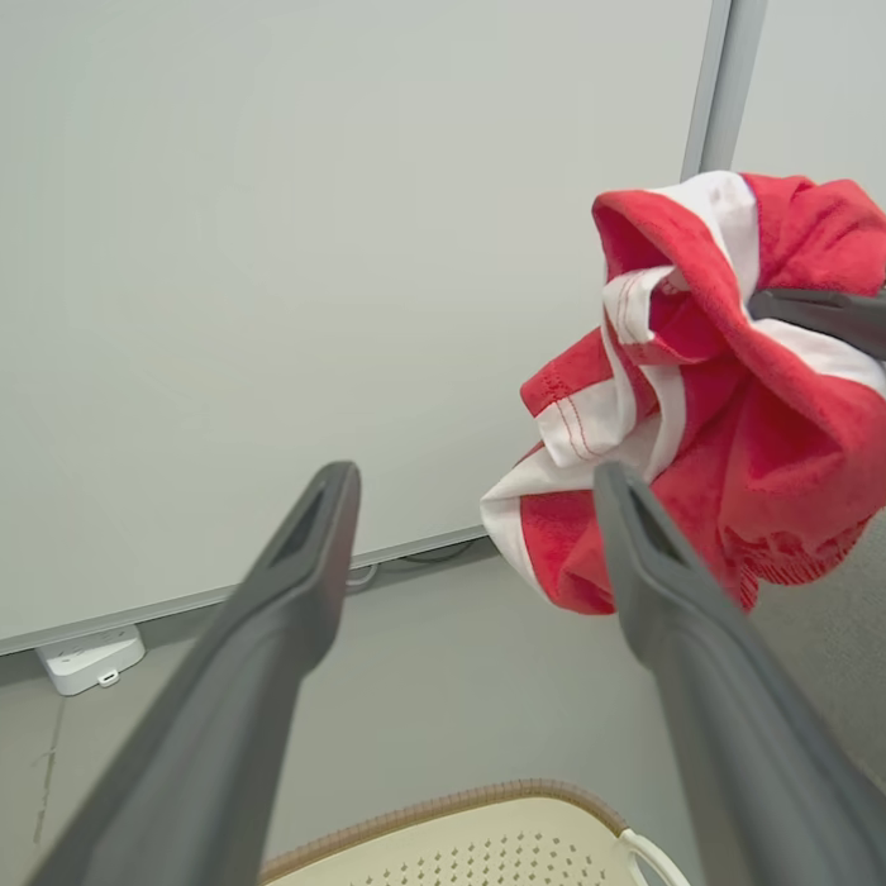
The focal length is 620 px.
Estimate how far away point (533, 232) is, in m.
0.66
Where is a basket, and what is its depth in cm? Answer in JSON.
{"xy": [523, 843], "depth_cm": 44.7}
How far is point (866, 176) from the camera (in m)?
0.81
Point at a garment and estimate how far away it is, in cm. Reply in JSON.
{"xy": [736, 403], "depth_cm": 18.2}
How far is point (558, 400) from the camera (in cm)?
22.4
